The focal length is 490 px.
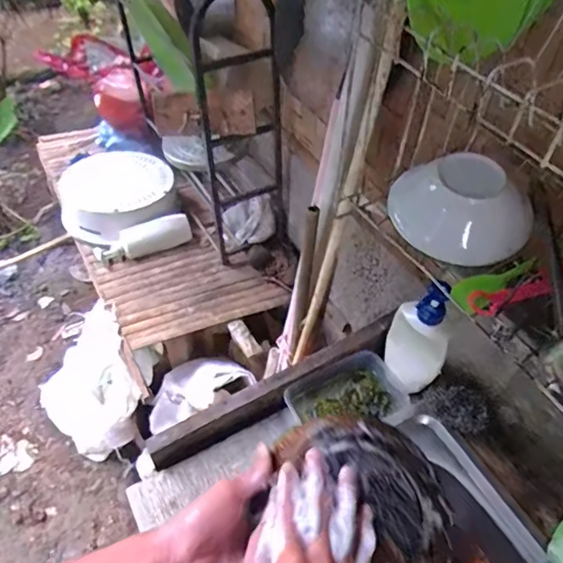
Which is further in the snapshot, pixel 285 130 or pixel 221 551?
pixel 285 130

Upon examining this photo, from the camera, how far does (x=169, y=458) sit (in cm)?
69.7

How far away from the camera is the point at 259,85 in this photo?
112.2 centimetres

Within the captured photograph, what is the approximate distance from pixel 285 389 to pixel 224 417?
0.333 ft

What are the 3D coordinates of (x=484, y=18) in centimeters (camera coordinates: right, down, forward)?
(20.1, -26.0, 48.4)

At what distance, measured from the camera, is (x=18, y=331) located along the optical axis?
193.5cm

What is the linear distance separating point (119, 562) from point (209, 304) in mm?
804

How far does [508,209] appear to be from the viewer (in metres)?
0.558

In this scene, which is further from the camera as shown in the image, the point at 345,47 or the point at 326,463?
the point at 345,47

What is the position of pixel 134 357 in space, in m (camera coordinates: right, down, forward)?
(-0.324, 0.167, 1.077)

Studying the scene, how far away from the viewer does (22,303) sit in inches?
82.01

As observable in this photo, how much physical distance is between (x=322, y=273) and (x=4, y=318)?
1.703 m

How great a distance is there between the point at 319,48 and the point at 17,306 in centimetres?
185.8

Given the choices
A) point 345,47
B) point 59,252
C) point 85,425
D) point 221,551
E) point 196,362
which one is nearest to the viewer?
point 221,551

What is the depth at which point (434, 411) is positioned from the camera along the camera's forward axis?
0.749 m

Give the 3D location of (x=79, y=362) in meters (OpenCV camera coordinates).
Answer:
(-0.513, 0.206, 1.244)

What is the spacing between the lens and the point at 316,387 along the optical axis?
774mm

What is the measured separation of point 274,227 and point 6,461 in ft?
3.716

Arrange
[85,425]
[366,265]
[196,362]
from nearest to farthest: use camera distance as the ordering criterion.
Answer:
[366,265], [196,362], [85,425]

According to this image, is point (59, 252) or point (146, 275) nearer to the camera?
point (146, 275)

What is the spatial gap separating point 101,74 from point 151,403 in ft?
3.142

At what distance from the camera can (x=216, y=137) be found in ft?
3.432

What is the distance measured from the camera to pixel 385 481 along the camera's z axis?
1.485ft
